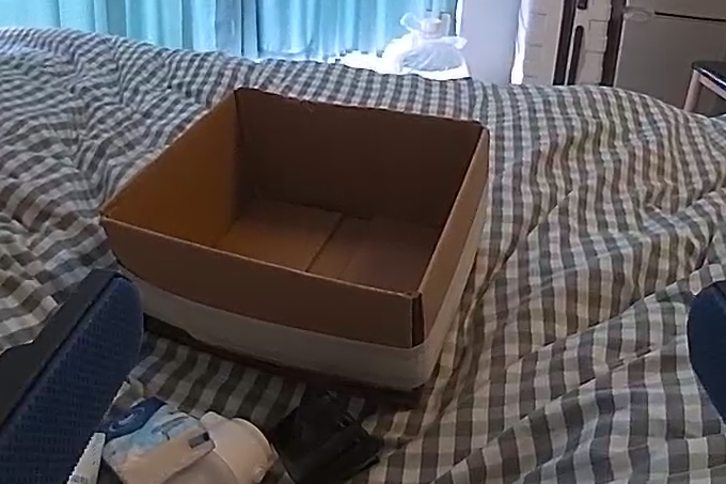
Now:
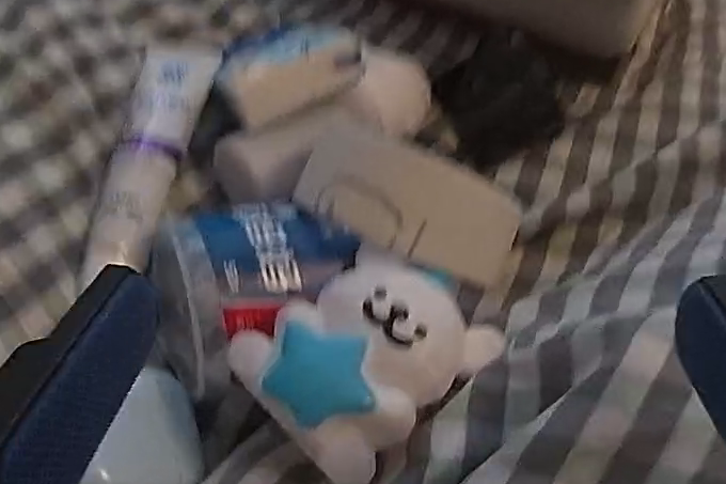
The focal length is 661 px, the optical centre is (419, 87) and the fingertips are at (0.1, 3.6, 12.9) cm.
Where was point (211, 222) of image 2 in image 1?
out of view
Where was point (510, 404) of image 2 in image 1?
out of view
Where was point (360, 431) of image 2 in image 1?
out of view
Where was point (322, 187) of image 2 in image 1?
out of view
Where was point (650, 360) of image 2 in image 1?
out of view
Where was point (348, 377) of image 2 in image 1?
out of view
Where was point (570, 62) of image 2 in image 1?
[383, 396]
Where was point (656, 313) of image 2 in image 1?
out of view
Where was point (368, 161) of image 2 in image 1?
out of view
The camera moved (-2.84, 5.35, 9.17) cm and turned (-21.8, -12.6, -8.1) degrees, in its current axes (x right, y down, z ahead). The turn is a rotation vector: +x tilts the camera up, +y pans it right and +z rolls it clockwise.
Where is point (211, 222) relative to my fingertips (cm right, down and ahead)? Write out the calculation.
Same point in image 1: out of view, so can't triangulate
Depth by eye: about 19.4 cm
Right of the camera: about -6.4 cm
Down from the camera: about 4.2 cm
From the fingertips = (right, down, depth) - fingertips = (-6.4, 4.2, 19.4) - (0.1, 3.6, 12.9) = (-6.5, 0.6, 6.5) cm
Between the fingers? no
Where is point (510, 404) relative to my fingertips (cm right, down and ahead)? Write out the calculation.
Same point in image 1: out of view, so can't triangulate
Depth by eye: about 15.6 cm
Right of the camera: about 2.4 cm
Down from the camera: about 8.2 cm
From the fingertips = (right, down, depth) - fingertips = (2.4, 8.2, 15.6) - (0.1, 3.6, 12.9) = (2.3, 4.6, 2.7) cm
Between the fingers? no
